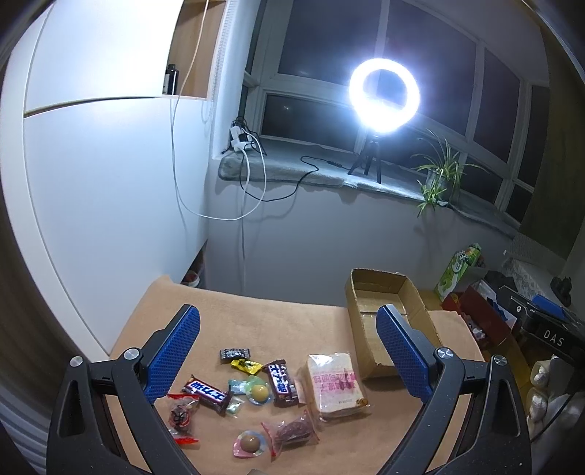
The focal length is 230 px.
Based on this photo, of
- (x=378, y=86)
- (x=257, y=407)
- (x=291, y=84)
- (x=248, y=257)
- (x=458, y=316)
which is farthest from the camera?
(x=291, y=84)

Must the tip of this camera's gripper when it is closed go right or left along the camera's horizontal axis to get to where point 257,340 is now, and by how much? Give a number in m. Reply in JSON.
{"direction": "left", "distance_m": 0.053}

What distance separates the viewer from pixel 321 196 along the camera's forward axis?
745 millimetres

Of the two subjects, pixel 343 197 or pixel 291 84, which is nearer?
pixel 343 197

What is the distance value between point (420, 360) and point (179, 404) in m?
0.323

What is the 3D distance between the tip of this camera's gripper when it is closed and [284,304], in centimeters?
33.9

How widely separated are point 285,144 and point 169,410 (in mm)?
1235

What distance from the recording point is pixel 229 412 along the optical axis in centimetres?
24.3

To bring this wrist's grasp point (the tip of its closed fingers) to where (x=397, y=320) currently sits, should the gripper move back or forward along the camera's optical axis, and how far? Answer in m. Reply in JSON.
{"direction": "back", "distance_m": 0.042}

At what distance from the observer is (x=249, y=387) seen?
0.934ft

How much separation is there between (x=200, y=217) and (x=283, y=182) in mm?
309

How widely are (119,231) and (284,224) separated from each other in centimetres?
57.4

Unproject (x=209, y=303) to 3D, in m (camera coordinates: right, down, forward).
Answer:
(-0.157, 0.123, 0.420)

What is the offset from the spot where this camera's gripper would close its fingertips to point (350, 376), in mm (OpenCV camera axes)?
(99, 176, 163)

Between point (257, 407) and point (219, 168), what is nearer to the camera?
point (257, 407)

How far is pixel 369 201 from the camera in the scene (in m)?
0.741

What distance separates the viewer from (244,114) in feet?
3.933

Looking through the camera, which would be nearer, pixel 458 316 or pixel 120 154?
pixel 120 154

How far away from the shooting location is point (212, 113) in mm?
609

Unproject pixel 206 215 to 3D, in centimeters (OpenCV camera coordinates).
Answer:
(-29.9, -10.1, 78.2)

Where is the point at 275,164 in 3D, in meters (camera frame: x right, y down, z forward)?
(-0.039, -0.256, 0.700)

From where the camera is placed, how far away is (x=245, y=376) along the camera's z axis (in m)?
0.302

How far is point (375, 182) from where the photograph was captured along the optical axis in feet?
2.433

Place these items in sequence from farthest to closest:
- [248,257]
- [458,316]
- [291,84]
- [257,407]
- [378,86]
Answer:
[291,84] → [248,257] → [378,86] → [458,316] → [257,407]

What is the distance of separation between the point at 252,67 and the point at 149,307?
1413 mm

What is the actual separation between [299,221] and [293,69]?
3.443 ft

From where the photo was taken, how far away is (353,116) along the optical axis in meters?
1.238
